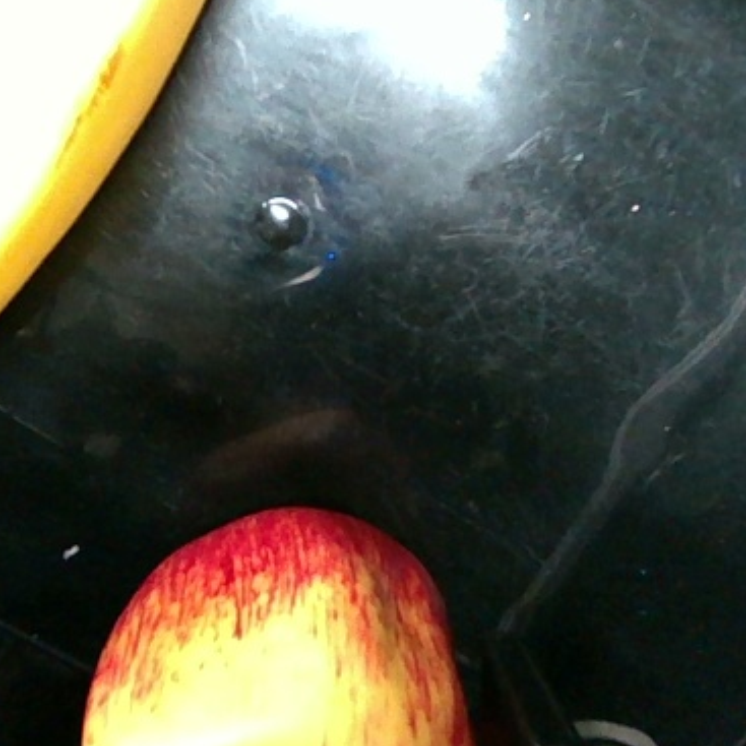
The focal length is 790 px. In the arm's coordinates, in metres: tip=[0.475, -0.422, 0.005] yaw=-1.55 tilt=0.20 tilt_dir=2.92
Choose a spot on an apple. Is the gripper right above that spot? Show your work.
Apple: at (279, 681)
Going straight down, the gripper lands at: (263, 617)
Gap right in the picture: about 0.009 m
Gap up in the picture: about 0.028 m (as if seen from straight overhead; perspective puts the point's pixel below the landing spot)
Picture right, in the arm's axes = (cos(yaw), sin(yaw)) = (cos(-1.55), sin(-1.55)) = (0.021, -1.000)
Picture up, in the arm's axes = (-sin(yaw), cos(yaw)) = (1.000, 0.021)
Move = gap right * picture right + gap up * picture up = 0.009 * (0.021, -1.000) + 0.028 * (1.000, 0.021) = (0.028, -0.008) m
New position = tip + move = (0.475, -0.422) + (0.028, -0.008) = (0.503, -0.430) m
Distance to move = sqrt(0.028^2 + (-0.008)^2) = 0.029 m
Lined up (within 0.02 m)? 0.029 >= 0.02, so no
